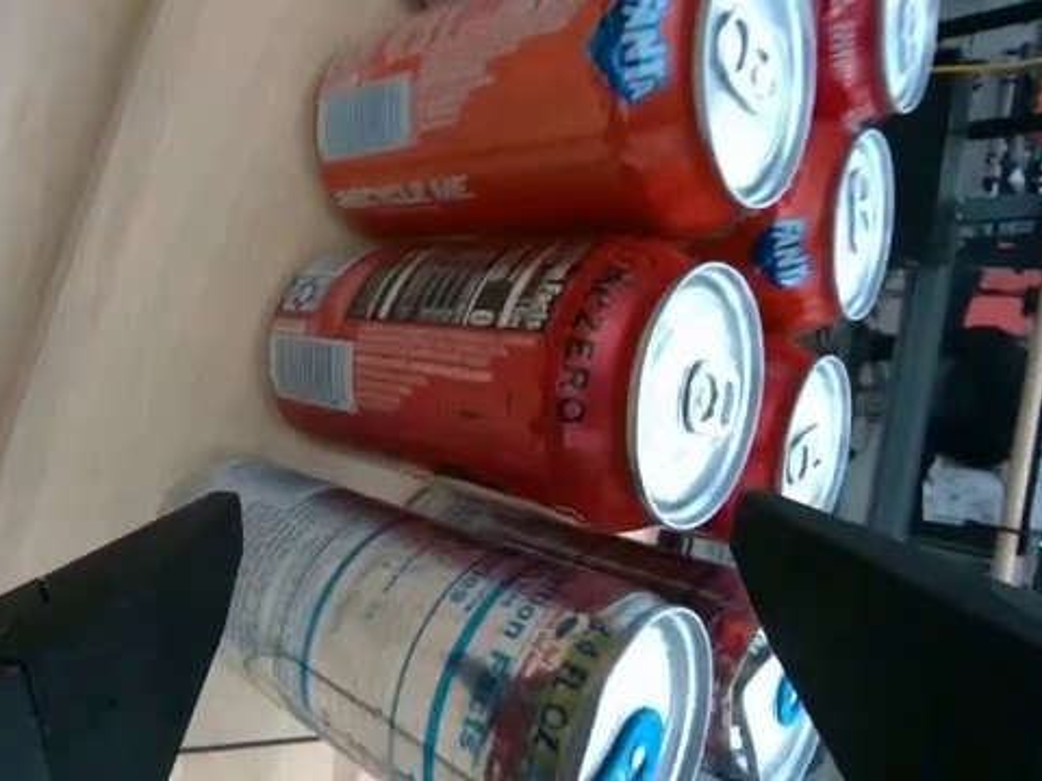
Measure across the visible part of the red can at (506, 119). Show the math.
True span ≈ 12.5 cm
Edges: (318, 119), (810, 119)
Span in pixels = 810 - 318 = 492 px
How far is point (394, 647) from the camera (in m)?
0.124
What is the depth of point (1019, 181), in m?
2.383
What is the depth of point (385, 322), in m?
0.165
